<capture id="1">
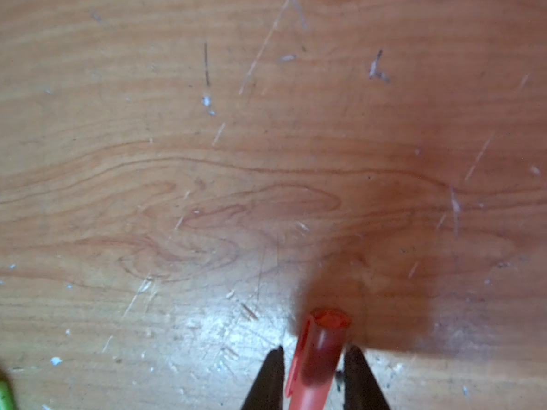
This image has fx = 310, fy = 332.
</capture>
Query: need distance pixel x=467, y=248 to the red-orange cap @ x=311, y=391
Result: Roughly 2.5 in
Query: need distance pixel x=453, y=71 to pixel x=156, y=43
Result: Roughly 3.4 in
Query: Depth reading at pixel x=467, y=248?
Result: Roughly 3.4 in
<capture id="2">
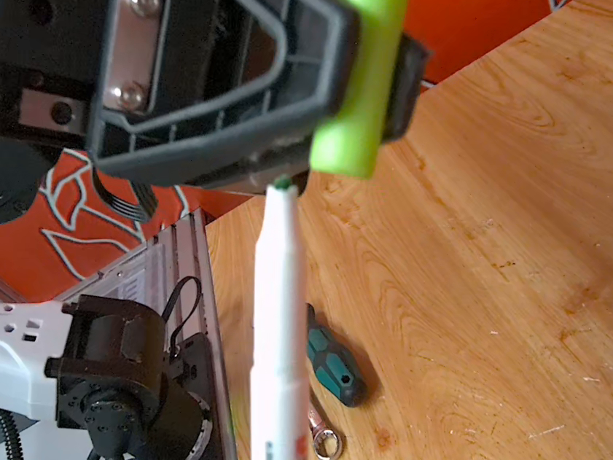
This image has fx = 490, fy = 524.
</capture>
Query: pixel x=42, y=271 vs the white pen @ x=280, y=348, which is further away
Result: Pixel x=42, y=271
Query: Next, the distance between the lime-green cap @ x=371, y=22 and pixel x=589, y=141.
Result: Roughly 17.4 in
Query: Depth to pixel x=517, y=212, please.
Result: Roughly 17.0 in
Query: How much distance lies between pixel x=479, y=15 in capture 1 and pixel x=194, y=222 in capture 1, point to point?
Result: Roughly 4.0 in
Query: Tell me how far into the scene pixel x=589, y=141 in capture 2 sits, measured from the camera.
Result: Roughly 17.6 in
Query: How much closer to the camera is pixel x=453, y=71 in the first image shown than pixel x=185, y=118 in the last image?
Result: 1.0 in
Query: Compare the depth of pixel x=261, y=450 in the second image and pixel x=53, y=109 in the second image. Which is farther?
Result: Pixel x=53, y=109 in the second image
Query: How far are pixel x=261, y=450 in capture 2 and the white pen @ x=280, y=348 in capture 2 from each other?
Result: Roughly 0.7 in
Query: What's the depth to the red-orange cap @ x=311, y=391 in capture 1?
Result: Roughly 3.9 in
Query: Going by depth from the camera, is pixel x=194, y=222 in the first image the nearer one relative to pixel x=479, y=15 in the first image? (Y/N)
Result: N
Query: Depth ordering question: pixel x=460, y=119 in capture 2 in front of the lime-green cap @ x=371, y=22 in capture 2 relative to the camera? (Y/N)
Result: N
